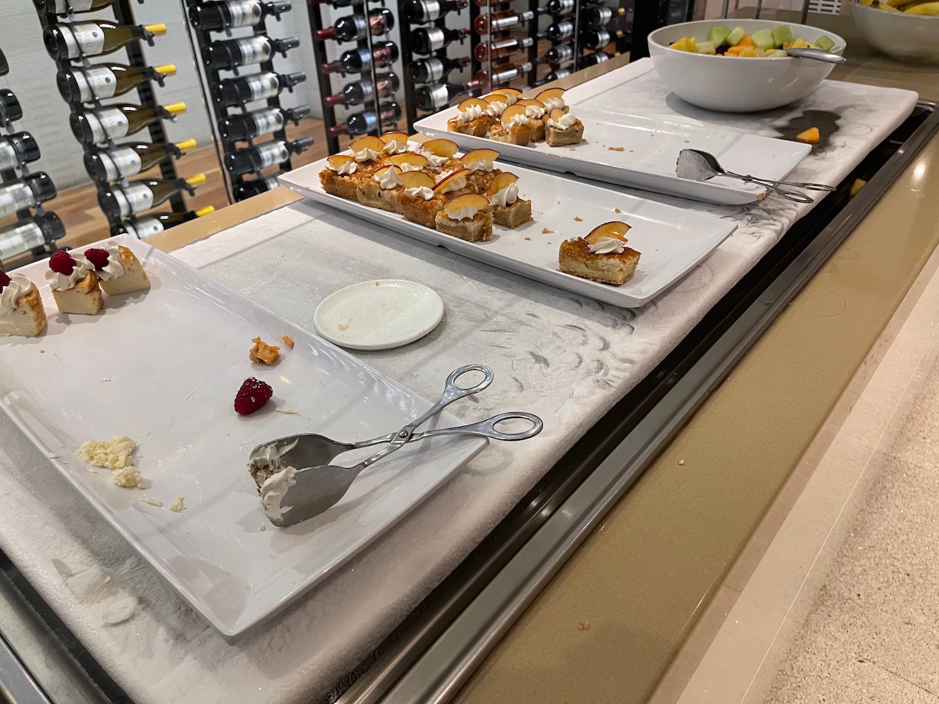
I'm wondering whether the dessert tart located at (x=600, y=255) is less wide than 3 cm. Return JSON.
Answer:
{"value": false}
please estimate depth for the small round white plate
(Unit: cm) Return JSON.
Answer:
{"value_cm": 104.6}
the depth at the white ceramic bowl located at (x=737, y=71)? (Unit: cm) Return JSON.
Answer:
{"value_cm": 150.4}
